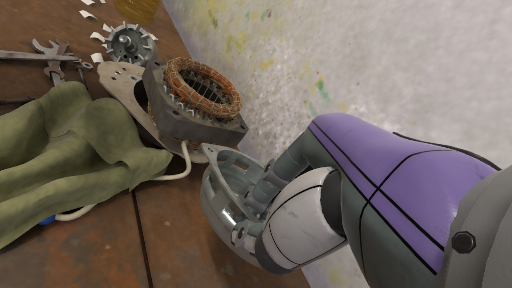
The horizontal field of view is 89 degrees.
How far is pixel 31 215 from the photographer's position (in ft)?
0.635

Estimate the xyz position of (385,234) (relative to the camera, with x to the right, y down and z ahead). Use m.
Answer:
(0.030, 0.021, 0.060)

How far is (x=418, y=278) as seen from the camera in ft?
0.173

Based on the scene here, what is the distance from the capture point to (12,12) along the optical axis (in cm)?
36.2

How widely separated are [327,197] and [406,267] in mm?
34

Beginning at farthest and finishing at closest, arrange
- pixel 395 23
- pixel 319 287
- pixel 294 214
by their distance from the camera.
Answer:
pixel 319 287, pixel 395 23, pixel 294 214

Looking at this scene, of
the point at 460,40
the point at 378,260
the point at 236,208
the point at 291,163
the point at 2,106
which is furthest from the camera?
the point at 460,40

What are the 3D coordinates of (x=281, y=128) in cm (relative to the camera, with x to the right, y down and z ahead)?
(4.3, -2.6, 44.1)

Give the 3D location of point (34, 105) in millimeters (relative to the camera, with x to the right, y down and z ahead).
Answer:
(-204, -35, 241)

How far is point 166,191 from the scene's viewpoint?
0.299 m

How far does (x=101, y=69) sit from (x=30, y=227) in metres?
0.205

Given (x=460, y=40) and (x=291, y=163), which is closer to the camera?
(x=291, y=163)

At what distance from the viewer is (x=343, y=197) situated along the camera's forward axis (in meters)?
0.078

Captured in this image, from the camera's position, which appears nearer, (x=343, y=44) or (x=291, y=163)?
(x=291, y=163)

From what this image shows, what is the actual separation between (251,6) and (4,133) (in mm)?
472

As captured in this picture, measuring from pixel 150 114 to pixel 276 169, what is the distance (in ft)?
0.676

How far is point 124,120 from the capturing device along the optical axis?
11.28 inches

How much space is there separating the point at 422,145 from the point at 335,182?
0.090 ft

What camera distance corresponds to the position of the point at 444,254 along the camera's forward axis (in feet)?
0.165

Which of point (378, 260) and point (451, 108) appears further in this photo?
point (451, 108)

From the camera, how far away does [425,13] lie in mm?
304

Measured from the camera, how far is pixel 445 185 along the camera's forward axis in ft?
0.188

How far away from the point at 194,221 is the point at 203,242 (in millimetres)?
26
